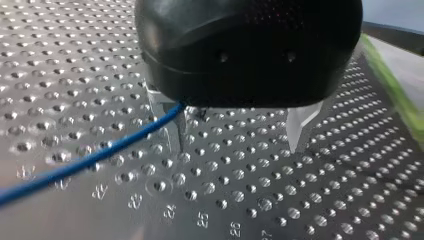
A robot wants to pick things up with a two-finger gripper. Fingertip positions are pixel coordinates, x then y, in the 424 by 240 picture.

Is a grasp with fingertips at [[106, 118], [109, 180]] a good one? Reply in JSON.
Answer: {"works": false, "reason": "slips"}

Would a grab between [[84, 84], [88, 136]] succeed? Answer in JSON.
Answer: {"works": false, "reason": "misses"}

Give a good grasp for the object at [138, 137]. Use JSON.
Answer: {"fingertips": [[109, 170], [136, 131]]}

